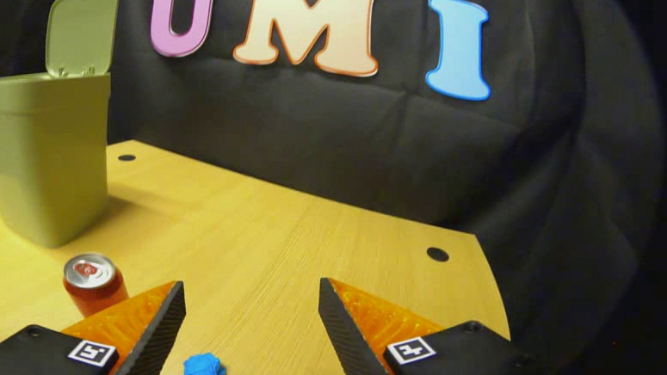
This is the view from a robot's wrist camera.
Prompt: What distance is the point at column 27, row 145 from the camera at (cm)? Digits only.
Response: 17.1

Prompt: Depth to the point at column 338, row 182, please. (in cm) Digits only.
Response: 69.8

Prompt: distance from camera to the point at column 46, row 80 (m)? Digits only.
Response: 0.167

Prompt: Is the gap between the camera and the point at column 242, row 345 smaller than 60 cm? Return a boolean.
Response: true

